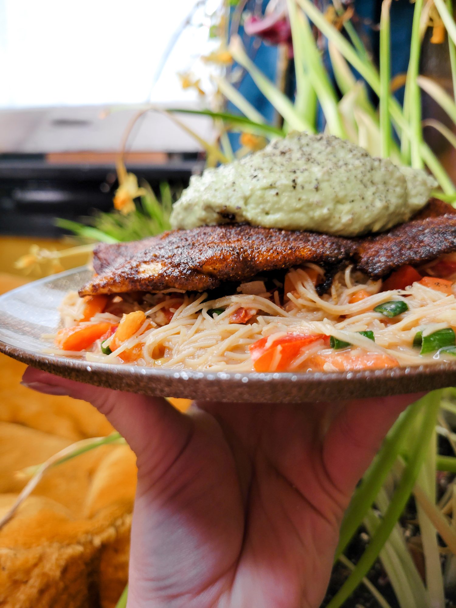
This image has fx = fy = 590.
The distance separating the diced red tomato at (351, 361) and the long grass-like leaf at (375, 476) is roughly 109 millimeters.
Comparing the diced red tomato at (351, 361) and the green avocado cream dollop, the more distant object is the green avocado cream dollop.
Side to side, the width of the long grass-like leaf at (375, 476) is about 9 millimeters.
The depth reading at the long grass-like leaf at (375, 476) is 264 millimeters.
